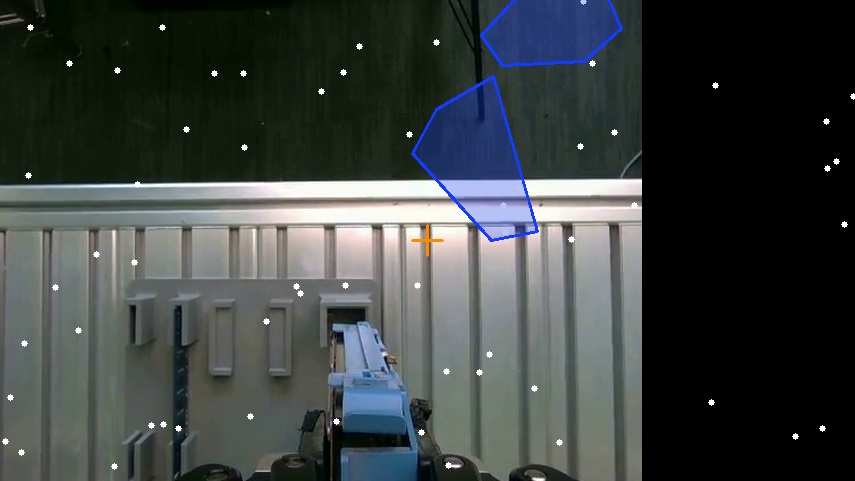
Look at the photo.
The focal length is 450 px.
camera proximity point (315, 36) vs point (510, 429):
point (510, 429)
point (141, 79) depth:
122.4 cm
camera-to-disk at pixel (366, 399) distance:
13.8 cm
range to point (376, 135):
119.2 cm
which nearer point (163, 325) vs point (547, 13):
point (163, 325)
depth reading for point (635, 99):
117.5 cm
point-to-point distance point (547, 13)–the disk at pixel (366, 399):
137.9 cm
